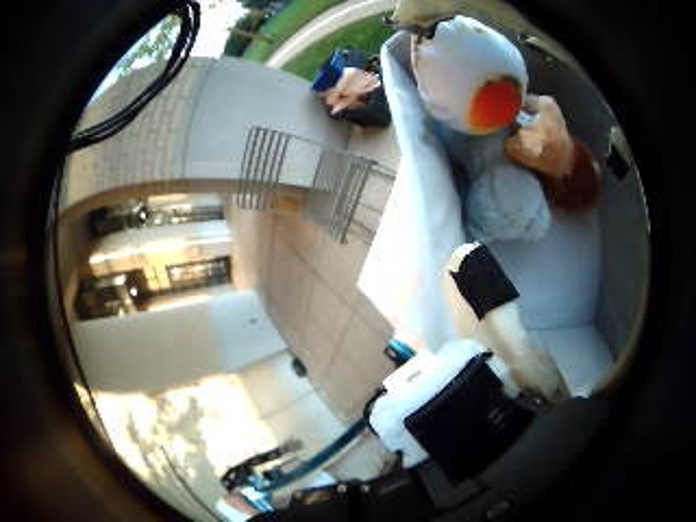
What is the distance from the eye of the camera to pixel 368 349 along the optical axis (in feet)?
4.68

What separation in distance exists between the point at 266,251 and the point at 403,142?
315.0 cm

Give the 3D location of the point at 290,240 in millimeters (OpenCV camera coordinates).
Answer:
(-761, -215, 2176)

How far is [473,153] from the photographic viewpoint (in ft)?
0.41

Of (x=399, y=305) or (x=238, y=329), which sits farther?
(x=238, y=329)

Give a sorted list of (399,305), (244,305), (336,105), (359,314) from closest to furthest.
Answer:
(399,305) → (336,105) → (359,314) → (244,305)

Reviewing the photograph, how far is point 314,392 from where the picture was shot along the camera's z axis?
2.37 metres

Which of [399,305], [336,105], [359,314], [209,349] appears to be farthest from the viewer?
[209,349]

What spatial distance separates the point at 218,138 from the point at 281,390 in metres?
3.39

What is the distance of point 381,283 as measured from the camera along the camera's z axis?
300 millimetres

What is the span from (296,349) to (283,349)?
53.3cm

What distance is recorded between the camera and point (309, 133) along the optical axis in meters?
1.01

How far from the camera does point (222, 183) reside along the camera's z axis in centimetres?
89.3

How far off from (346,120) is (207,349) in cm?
405.4

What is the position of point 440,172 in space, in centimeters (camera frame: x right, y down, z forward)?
(8.2, -7.3, 12.4)

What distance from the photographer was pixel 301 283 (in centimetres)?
209.8

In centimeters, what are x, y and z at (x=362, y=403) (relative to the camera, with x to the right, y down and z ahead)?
(18.8, 180.1, 159.3)

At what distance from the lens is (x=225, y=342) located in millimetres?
2520

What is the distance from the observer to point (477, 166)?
0.13 m

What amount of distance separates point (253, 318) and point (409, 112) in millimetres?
3993

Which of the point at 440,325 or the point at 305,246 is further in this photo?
the point at 305,246

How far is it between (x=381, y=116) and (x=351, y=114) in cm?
20.4

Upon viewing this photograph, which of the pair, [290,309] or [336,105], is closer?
[336,105]
